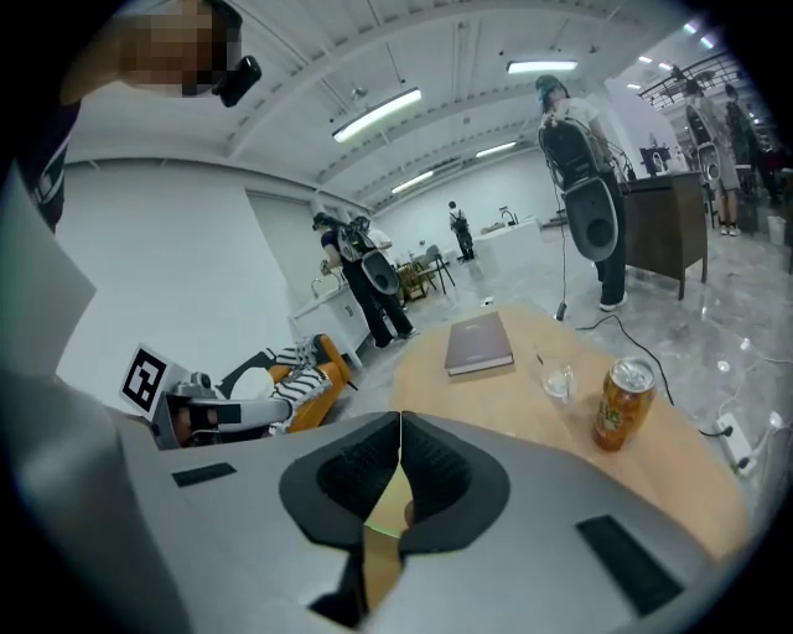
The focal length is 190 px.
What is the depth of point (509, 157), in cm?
399.4
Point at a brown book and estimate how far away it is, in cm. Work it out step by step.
Location: (480, 343)
Edges: (447, 349), (507, 337)
Size in pixels = √((507 - 447)² + (349 - 337)²) = 61 px
Actual size ≈ 16.6 cm
Depth = focal length · actual size / size in pixels = 190 · 16.6 / 61 = 51.7 cm
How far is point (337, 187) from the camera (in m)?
3.570
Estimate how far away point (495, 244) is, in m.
2.448
